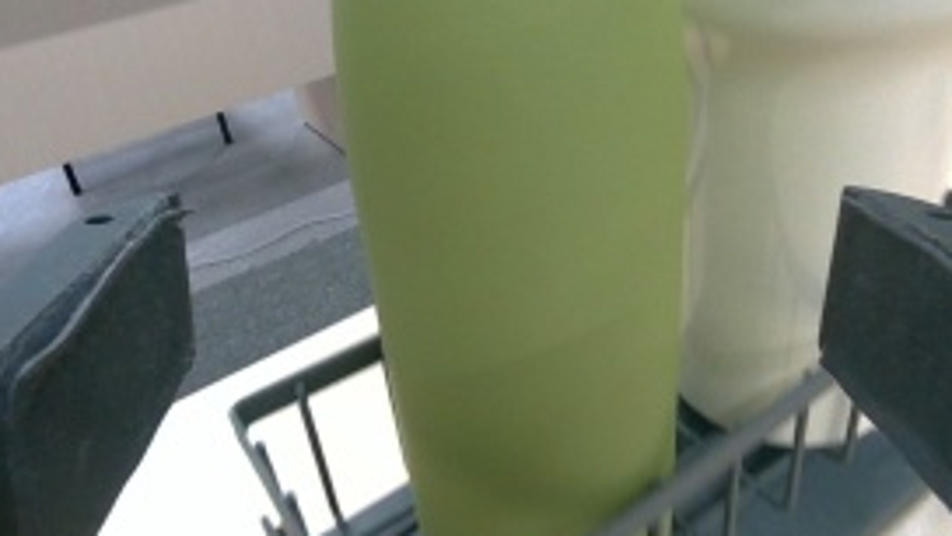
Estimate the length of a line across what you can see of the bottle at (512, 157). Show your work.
Physical span ≈ 6.2 cm
Endpoints: (355, 175), (689, 138)
Apparent span = sqrt((689 - 355)^2 + (175 - 138)^2) = 336 px
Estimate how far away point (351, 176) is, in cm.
14.6
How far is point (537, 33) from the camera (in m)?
0.116
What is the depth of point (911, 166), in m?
0.190
